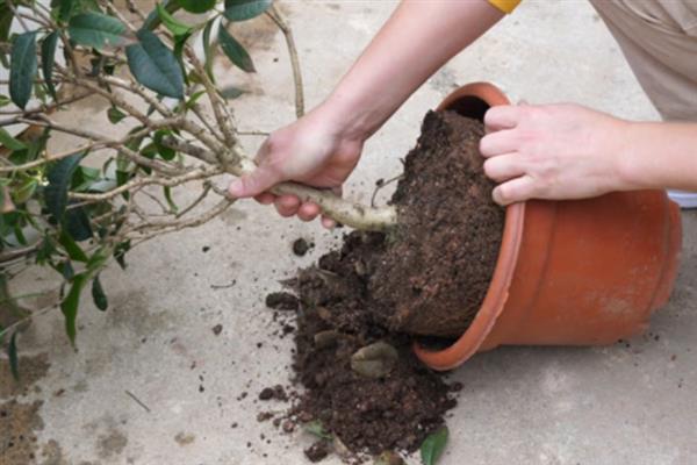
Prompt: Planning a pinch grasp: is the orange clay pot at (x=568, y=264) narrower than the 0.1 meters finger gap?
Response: No

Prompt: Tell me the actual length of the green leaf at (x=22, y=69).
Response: 0.061 meters

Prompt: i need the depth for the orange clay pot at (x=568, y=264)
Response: 1.239 meters

